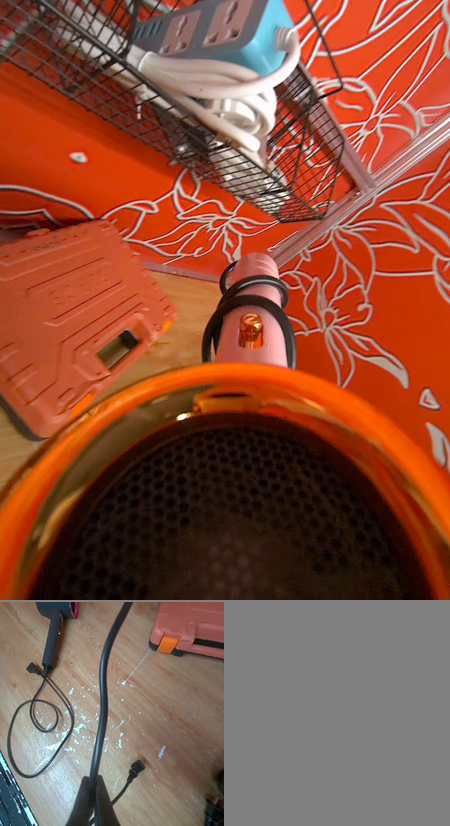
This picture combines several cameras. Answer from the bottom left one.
Q1. Could you tell me how far apart the surface at x=193, y=650 and the surface at x=186, y=685 really are in centimetres?
A1. 7.4 cm

Q2. The surface at x=134, y=808 is it farther from camera than the surface at x=193, y=650?
A2. no

Q3. Give me the range from the camera to the surface at x=186, y=685. Measure in centimetres.
A3. 33.6 cm

